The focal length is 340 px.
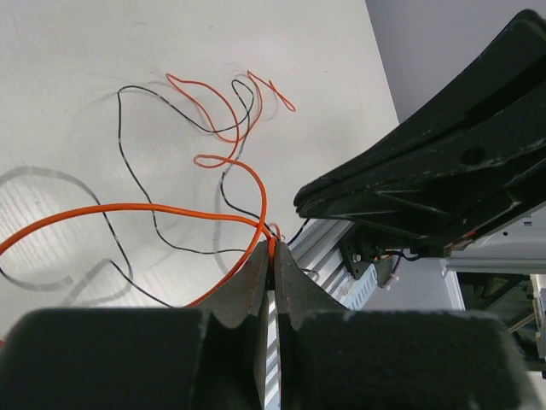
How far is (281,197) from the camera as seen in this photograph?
0.416 m

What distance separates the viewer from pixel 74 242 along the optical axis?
24.6 centimetres

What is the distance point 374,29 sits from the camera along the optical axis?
714 millimetres

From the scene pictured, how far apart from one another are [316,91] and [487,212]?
370 mm

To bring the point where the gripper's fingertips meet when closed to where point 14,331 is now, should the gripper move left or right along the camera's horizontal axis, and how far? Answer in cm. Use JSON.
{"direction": "left", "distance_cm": 2.4}

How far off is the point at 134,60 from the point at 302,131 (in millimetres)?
233

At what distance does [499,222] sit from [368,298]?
0.395 meters

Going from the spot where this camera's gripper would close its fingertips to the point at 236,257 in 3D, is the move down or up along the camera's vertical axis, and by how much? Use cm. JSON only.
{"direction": "down", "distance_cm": 3.3}

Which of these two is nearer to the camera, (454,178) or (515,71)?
(515,71)

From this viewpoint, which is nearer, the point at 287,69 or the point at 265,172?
the point at 265,172

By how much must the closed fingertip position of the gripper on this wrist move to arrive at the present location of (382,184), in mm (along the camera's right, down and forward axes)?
(55, -30, 16)

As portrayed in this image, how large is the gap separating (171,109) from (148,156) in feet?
0.176

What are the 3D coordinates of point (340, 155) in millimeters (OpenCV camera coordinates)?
(103, -87, 526)

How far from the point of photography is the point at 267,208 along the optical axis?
39.6 centimetres

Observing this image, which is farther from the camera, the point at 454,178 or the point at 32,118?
the point at 32,118

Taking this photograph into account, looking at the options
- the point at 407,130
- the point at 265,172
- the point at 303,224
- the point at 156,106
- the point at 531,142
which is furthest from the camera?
the point at 303,224

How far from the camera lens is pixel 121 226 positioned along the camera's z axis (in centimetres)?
27.2

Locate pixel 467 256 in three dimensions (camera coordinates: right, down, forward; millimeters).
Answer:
(434, 104, 747)

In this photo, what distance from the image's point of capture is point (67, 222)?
24.4 cm

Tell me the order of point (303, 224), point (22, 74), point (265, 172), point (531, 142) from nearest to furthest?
point (531, 142)
point (22, 74)
point (265, 172)
point (303, 224)

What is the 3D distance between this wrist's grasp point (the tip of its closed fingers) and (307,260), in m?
0.300

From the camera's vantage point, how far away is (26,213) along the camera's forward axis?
0.743 feet

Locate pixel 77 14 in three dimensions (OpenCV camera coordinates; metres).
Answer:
(-0.157, -0.155, 0.262)

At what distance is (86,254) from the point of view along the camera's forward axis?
0.251 meters

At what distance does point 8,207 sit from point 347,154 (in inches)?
17.51

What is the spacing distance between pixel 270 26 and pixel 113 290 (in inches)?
14.36

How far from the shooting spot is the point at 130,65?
11.40 inches
